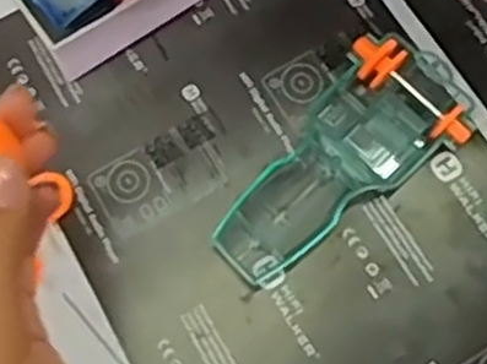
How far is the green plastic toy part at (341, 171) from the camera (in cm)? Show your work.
Edge pixels: (215, 248), (448, 74)
Physical size ≈ 12.6 cm
Size in the image = √((448 - 215)² + (248 - 74)²) = 291 px
Focal length ≈ 810 px
Depth = focal length × physical size / size in the image = 810 × 12.6 / 291 = 35.1 cm
